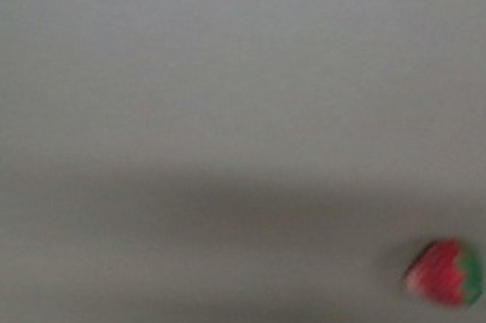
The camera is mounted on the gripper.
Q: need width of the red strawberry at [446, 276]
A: 3.4 cm.
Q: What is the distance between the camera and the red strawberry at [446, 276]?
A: 31.5 cm.
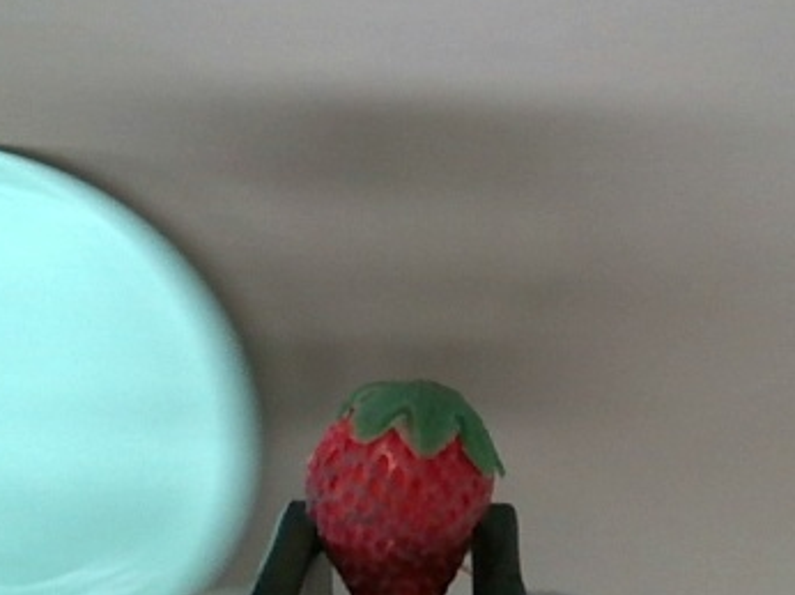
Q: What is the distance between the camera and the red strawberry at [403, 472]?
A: 14.0 cm.
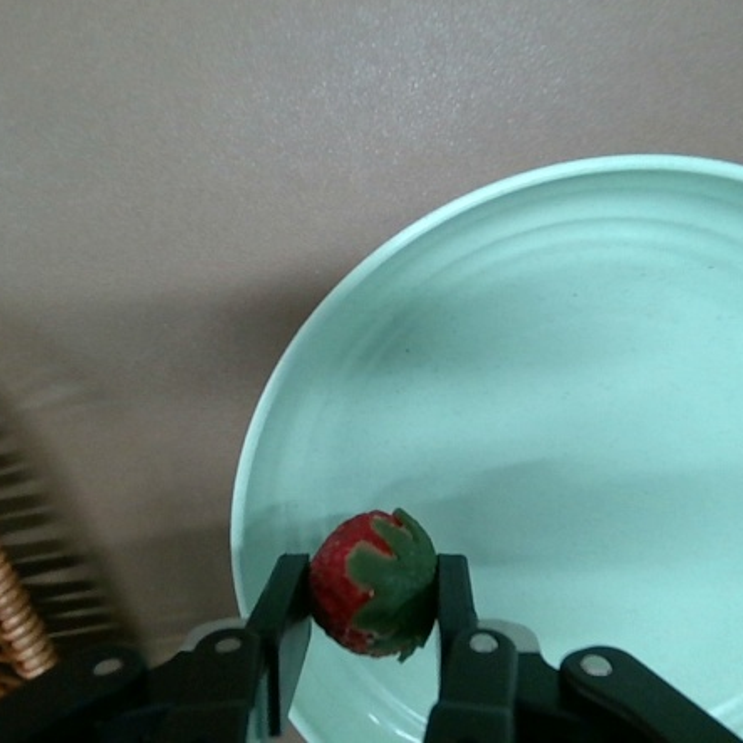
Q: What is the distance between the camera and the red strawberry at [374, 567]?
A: 14.1 cm.
